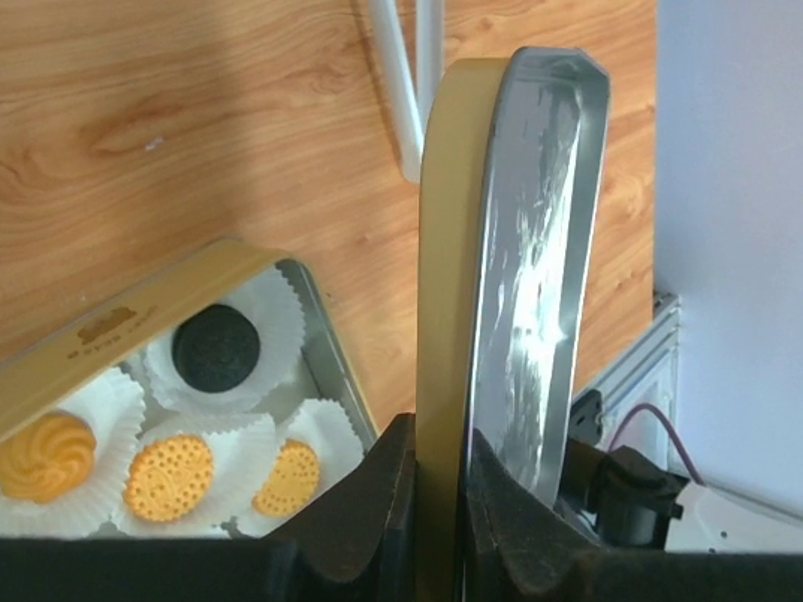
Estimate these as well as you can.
Starting at the middle of the photo, does the path to the orange cookie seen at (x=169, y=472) head towards or away from the left border?
[1] away from
[2] towards

2

If I nudge the orange cookie away from the biscuit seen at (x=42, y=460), which way does it travel in the photo, right or left?
[1] left
[2] right

2

Would the biscuit be in the half of this photo touching the neighbouring image if the neighbour went on the right?
[1] yes
[2] no

2

